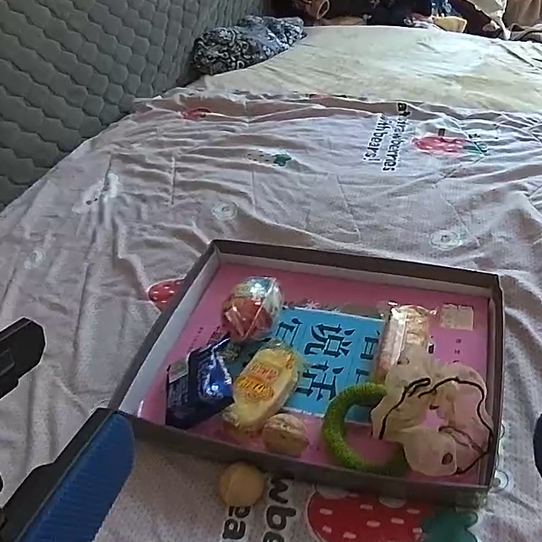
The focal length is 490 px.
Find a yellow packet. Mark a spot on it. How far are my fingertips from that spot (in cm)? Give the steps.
Where the fingertips would meet: at (340, 405), depth ≈ 12.9 cm
Yellow packet: at (267, 381), depth ≈ 38.3 cm
Forward = object depth − fingertip depth = 38.3 − 12.9 = 25.4 cm
Right of the fingertips ≈ -5.7 cm
Down from the fingertips ≈ 5.2 cm
Distance = √(forward² + right² + down²) = √(25.4² + (-5.7)² + 5.2²) = 26.5 cm
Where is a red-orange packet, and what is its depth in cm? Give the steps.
Position in the image: (251, 306)
Edges: (227, 298), (275, 320)
Apparent size = √((275 − 227)² + (320 − 298)²) = 53 px
Physical size ≈ 4.7 cm
Distance from the camera = focal length × physical size / apparent size = 490 × 4.7 / 53 = 43.5 cm
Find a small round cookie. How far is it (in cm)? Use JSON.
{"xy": [239, 482], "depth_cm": 32.8}
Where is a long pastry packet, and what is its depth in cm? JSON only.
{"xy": [403, 337], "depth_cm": 40.9}
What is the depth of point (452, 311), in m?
0.466
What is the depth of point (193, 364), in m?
0.382
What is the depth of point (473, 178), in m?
0.646
